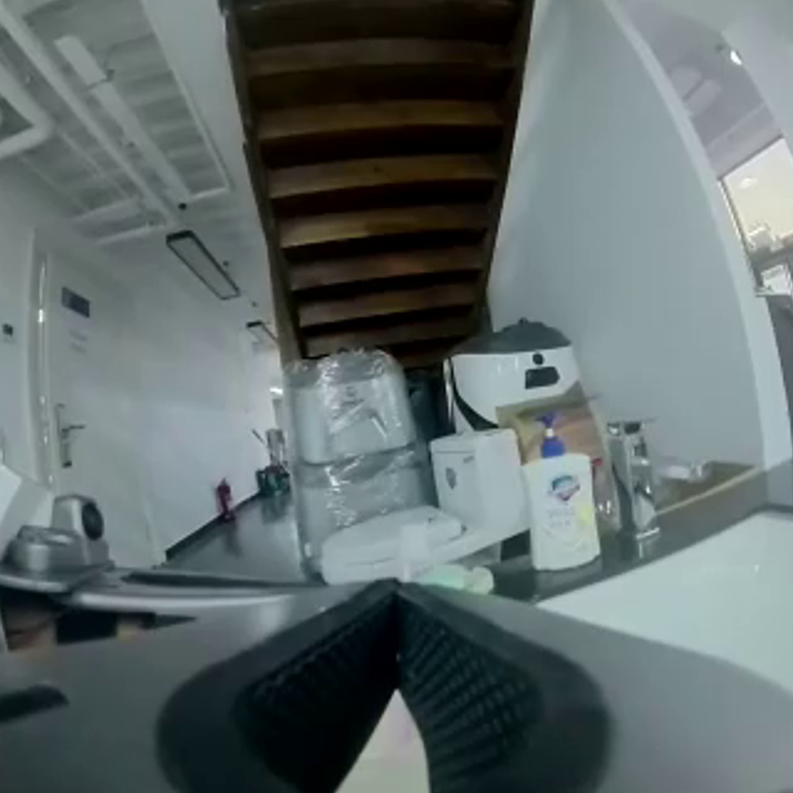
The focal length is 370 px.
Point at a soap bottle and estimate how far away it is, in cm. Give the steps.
Location: (563, 536)
Edges: (525, 495), (592, 488)
Span in pixels = √((592 - 525)² + (495 - 488)²) = 67 px
Physical span ≈ 8.5 cm
Depth = focal length · physical span / span in pixels = 370 · 8.5 / 67 = 46.9 cm
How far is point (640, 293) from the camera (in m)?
1.177
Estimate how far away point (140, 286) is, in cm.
243.6
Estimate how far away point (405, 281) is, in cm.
223.1
